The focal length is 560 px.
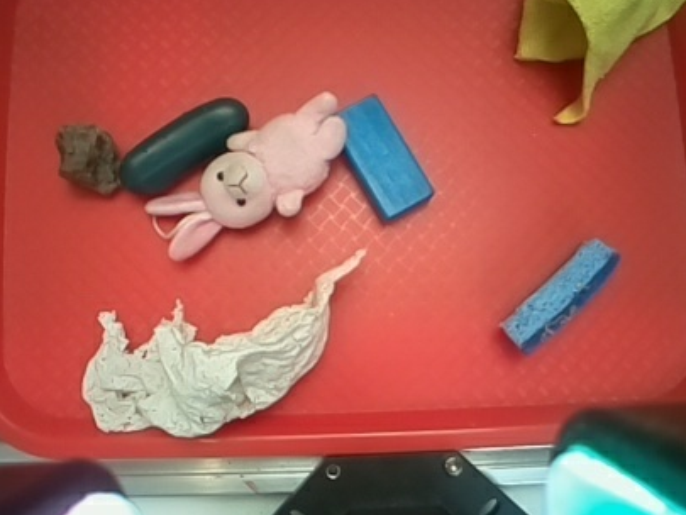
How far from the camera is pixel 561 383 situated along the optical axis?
290 mm

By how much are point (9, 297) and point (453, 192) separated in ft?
0.80

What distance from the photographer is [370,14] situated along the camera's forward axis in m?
0.32

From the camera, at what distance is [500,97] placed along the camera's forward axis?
0.32 meters

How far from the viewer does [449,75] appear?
1.038 ft

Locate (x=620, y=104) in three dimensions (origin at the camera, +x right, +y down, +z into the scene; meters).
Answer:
(0.158, -0.088, 0.315)

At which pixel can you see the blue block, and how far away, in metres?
(388,156), 0.295 metres

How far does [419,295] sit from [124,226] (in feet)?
0.53

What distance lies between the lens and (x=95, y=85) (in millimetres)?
310

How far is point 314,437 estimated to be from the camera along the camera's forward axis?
10.76 inches

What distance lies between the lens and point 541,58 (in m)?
0.31

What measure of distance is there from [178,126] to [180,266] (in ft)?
0.24

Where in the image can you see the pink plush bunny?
(254, 175)

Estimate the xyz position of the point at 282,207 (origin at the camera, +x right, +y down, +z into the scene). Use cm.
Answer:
(-3.1, -2.5, 28.5)

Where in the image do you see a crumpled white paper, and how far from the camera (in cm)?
(209,365), 26.6 cm

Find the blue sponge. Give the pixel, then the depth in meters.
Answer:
(561, 293), 0.271 meters

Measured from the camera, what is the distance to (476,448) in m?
0.28

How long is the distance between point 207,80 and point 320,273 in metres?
0.12
